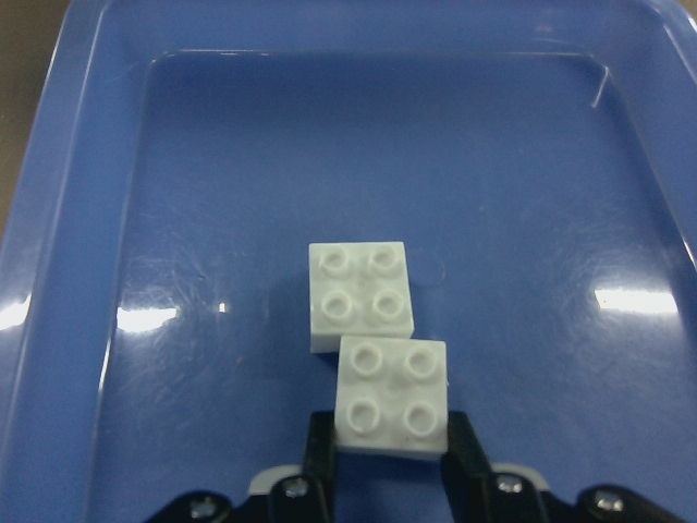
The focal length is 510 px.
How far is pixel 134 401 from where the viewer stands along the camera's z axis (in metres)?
0.159

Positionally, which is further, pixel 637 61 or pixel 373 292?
pixel 637 61

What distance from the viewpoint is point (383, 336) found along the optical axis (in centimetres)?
15.5

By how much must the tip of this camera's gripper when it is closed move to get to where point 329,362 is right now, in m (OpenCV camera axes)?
(-0.019, -0.024, 0.009)

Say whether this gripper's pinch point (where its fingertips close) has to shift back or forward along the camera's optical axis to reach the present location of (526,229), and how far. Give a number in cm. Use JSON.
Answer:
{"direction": "forward", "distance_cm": 3.9}

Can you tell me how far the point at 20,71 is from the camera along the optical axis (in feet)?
0.732

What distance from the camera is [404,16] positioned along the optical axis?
0.230 m

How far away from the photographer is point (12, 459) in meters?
0.127

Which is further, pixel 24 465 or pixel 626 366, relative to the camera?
pixel 626 366

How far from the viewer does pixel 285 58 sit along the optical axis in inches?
9.23

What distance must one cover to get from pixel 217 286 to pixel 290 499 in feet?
0.294

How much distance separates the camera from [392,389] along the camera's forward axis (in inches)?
5.73

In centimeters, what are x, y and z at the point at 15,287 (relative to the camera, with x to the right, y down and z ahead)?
(-9.5, 0.7, 14.3)

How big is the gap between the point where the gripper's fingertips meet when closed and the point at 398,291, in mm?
48

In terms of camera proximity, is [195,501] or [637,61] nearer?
[195,501]

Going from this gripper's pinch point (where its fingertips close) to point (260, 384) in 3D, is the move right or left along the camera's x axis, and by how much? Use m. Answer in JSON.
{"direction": "left", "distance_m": 0.041}

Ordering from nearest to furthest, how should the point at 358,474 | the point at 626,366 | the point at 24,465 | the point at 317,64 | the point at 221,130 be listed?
the point at 24,465
the point at 358,474
the point at 626,366
the point at 221,130
the point at 317,64

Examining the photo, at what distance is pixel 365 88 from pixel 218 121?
0.220ft

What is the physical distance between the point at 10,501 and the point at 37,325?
0.045 m

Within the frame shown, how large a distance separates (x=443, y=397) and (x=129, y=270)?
117 mm

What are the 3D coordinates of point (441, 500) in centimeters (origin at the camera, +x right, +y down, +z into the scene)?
(2.7, 7.2, 15.2)

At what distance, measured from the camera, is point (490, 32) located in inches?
9.40

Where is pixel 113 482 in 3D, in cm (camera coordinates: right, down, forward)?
(-6.9, 6.5, 14.8)

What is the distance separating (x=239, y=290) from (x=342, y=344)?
0.162 ft

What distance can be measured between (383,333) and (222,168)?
0.099 m

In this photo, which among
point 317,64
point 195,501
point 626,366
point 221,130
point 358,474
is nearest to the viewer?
point 195,501

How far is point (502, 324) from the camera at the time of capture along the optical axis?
180 millimetres
